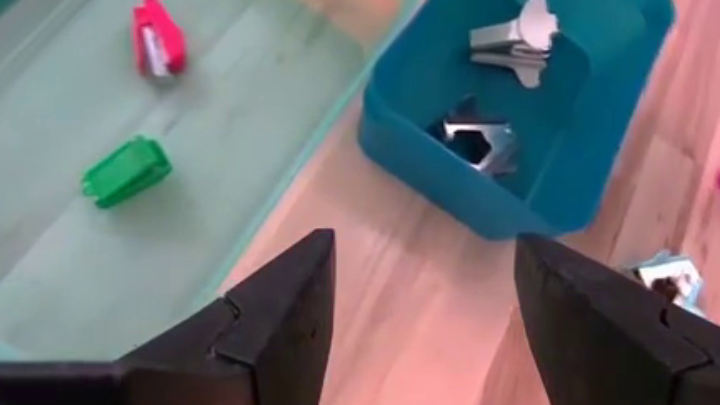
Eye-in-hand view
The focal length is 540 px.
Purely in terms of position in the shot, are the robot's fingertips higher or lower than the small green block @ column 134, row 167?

In the shot, the robot's fingertips appear lower than the small green block @ column 134, row 167.

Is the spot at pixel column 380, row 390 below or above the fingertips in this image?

The spot at pixel column 380, row 390 appears below the fingertips in the image.

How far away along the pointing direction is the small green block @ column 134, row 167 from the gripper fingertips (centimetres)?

13.8 centimetres more.

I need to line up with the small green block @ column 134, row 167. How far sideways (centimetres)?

12.5 centimetres left or so.

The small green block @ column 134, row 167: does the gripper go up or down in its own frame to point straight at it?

It's down.

